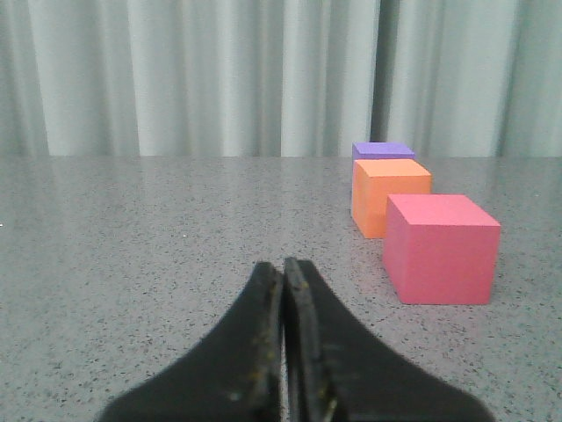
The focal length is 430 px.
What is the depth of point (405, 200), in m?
0.324
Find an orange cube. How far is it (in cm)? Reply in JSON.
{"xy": [378, 178], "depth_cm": 38.6}
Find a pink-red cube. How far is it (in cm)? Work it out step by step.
Location: (442, 241)
Edge pixels: (384, 249), (497, 249)
Size in pixels = 497 - 384 = 113 px
Physical size ≈ 8.1 cm
Depth = focal length × physical size / size in pixels = 430 × 8.1 / 113 = 30.8 cm
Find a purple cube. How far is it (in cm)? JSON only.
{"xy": [363, 149], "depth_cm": 49.2}
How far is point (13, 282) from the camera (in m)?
0.326
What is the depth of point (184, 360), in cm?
7.0
